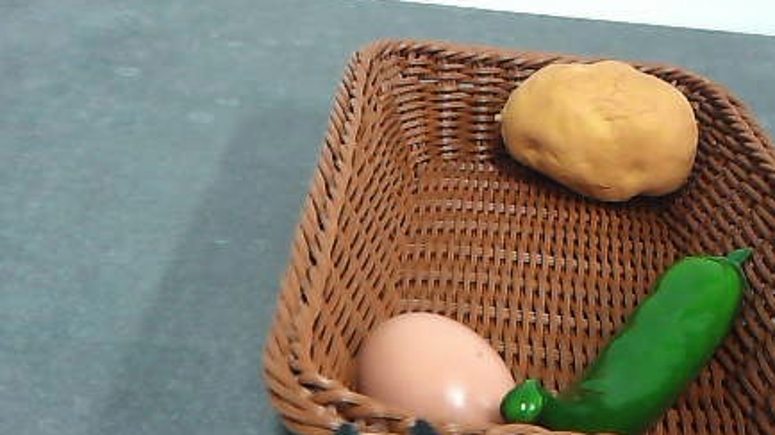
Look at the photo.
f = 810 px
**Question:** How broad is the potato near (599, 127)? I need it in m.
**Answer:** 0.064 m.

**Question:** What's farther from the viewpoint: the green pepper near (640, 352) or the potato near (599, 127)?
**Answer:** The potato.

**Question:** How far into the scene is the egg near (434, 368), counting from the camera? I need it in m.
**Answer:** 0.242 m.

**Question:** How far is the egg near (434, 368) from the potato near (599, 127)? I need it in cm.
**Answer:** 18.2 cm.

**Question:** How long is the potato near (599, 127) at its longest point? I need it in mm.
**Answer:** 91 mm.

